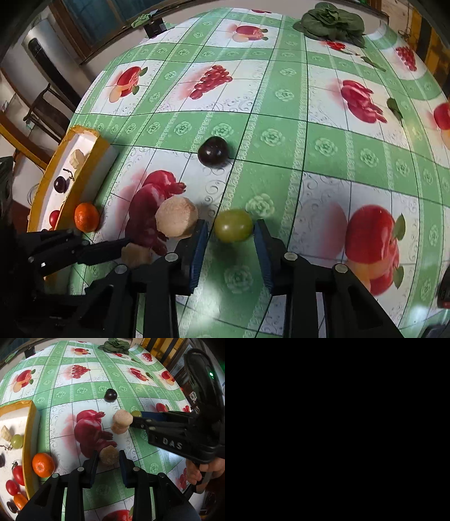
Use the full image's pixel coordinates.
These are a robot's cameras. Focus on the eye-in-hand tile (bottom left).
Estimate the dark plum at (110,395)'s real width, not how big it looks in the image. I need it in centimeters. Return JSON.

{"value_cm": 2.5}

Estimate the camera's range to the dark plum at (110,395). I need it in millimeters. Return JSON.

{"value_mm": 158}

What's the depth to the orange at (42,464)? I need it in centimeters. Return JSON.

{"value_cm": 8.1}

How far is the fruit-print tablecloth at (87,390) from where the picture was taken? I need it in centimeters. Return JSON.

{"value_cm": 17.4}

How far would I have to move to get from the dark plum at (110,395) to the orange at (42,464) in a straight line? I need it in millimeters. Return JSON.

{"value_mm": 162}

